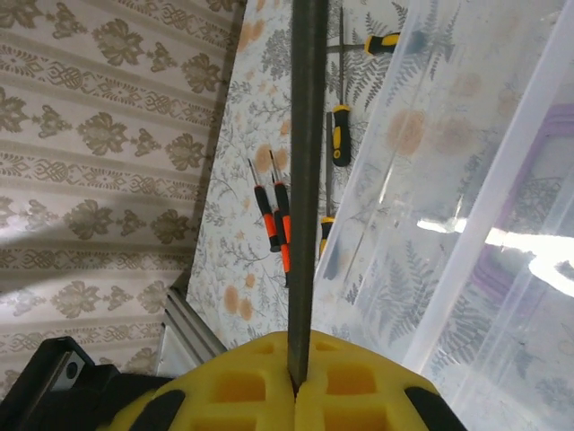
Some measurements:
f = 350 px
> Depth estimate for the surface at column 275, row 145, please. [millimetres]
449
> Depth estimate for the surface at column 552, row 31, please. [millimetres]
223
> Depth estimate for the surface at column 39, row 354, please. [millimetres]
133
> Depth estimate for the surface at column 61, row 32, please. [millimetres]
486
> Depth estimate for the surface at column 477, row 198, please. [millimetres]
249
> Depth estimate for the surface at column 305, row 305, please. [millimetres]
66
